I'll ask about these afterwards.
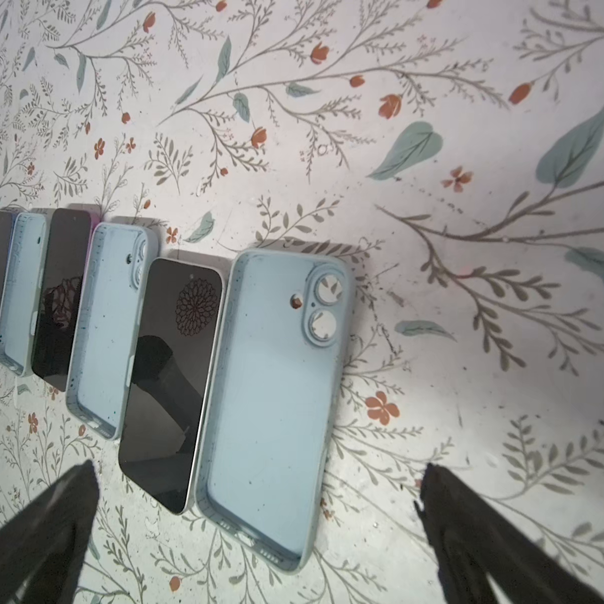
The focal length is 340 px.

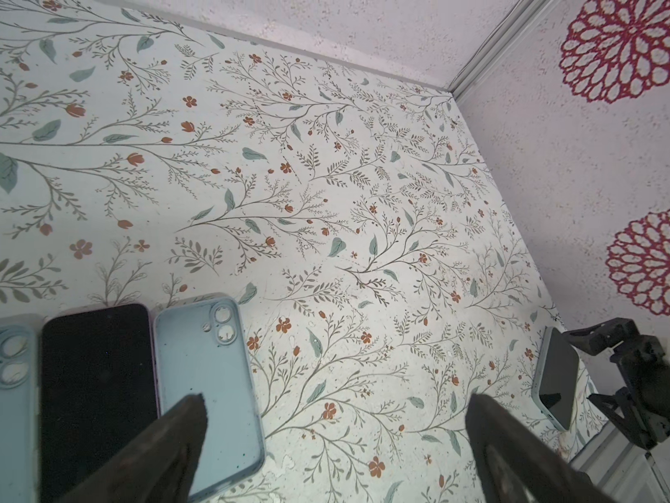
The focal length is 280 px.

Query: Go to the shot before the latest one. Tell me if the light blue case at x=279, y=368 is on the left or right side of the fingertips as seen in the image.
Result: right
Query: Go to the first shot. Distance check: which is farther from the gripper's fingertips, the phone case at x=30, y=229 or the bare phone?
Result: phone case
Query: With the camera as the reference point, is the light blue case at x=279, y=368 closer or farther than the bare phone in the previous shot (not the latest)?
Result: closer
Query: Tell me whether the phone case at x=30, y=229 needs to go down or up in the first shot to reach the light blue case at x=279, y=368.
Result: down
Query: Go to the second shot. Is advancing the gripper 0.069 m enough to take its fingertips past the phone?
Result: No
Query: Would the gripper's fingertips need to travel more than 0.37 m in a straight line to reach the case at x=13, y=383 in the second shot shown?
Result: No
